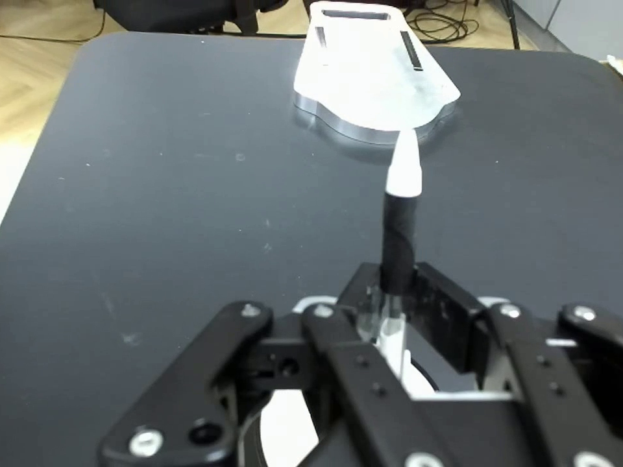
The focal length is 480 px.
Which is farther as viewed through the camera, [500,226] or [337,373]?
[500,226]

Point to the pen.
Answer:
[401,226]

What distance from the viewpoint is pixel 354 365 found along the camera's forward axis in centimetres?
9.8

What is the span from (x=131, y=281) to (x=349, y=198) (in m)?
0.20

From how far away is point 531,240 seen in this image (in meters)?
0.43

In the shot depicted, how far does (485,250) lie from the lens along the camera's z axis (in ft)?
1.38

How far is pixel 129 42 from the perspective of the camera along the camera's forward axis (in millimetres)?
585

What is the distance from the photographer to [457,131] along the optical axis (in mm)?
529

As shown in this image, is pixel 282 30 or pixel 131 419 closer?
pixel 131 419

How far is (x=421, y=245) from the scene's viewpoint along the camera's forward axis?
41.7 cm

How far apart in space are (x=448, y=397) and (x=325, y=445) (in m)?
0.03

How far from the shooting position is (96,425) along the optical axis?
297 millimetres

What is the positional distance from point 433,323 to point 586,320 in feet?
0.13

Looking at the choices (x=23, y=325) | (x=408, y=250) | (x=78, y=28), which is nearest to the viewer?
(x=408, y=250)

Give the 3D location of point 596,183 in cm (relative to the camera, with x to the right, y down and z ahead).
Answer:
(29.4, -5.1, 49.2)

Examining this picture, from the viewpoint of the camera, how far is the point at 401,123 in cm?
49.7

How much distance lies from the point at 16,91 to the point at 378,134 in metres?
1.63

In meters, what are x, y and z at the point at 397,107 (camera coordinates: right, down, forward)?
(0.092, -0.136, 0.513)
